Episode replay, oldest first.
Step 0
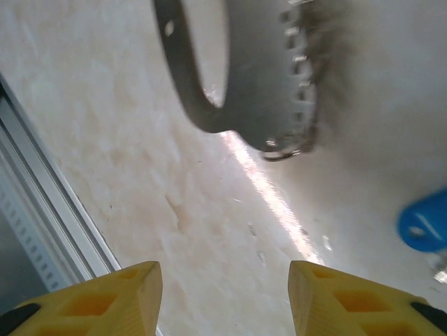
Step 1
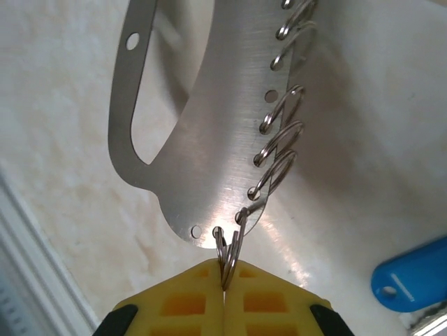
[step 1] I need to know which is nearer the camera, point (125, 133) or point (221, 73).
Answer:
point (221, 73)
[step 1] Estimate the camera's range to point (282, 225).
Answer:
13.1 cm
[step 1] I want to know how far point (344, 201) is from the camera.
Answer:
11.7 cm
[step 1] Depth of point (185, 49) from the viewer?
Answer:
13.2 cm
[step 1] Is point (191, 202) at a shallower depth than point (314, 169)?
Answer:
yes
